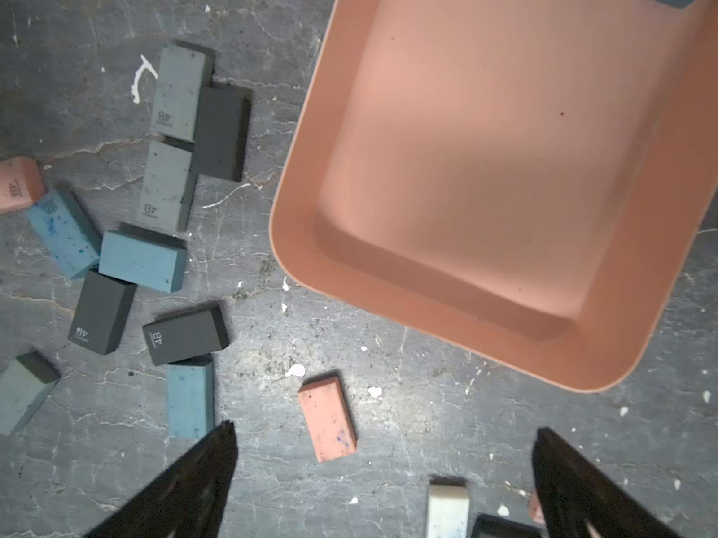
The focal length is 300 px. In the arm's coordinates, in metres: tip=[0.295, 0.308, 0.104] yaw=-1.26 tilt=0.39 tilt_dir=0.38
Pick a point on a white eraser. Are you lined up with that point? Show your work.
White eraser: pixel (446, 497)
Spot straight below the gripper: (394, 345)
Error right in the image ≈ 0.034 m
Error up in the image ≈ -0.089 m
Image right, in the arm's axes = (cos(yaw), sin(yaw)) = (cos(-1.26), sin(-1.26)) = (0.306, -0.952)
Image up, in the arm's axes = (-sin(yaw), cos(yaw)) = (0.952, 0.306)
Move = error right × image right + error up × image up = 0.034 × (0.306, -0.952) + (-0.089) × (0.952, 0.306) = (-0.074, -0.060) m
New position = tip + move = (0.295, 0.308) + (-0.074, -0.060) = (0.221, 0.248) m
Distance to move = √((-0.074)² + (-0.060)²) = 0.095 m
Lined up (within 0.02 m)? 0.095 ≥ 0.02, so no
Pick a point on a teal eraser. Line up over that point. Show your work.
Teal eraser: pixel (40, 379)
Spot straight below the gripper: (394, 345)
Error right in the image ≈ -0.218 m
Error up in the image ≈ -0.021 m
Image right, in the arm's axes = (cos(yaw), sin(yaw)) = (cos(-1.26), sin(-1.26)) = (0.306, -0.952)
Image up, in the arm's axes = (-sin(yaw), cos(yaw)) = (0.952, 0.306)
Move = error right × image right + error up × image up = -0.218 × (0.306, -0.952) + (-0.021) × (0.952, 0.306) = (-0.087, 0.201) m
New position = tip + move = (0.295, 0.308) + (-0.087, 0.201) = (0.208, 0.509) m
Distance to move = √((-0.087)² + 0.201²) = 0.219 m
Lined up to begin with (within 0.02 m)? 0.219 ≥ 0.02, so no
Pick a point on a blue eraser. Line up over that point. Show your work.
Blue eraser: pixel (60, 223)
Spot straight below the gripper: (394, 345)
Error right in the image ≈ -0.194 m
Error up in the image ≈ 0.069 m
Image right, in the arm's axes = (cos(yaw), sin(yaw)) = (cos(-1.26), sin(-1.26)) = (0.306, -0.952)
Image up, in the arm's axes = (-sin(yaw), cos(yaw)) = (0.952, 0.306)
Move = error right × image right + error up × image up = -0.194 × (0.306, -0.952) + 0.069 × (0.952, 0.306) = (0.006, 0.206) m
New position = tip + move = (0.295, 0.308) + (0.006, 0.206) = (0.301, 0.514) m
Distance to move = √(0.006² + 0.206²) = 0.206 m
Lined up to begin with (within 0.02 m)? 0.206 ≥ 0.02, so no
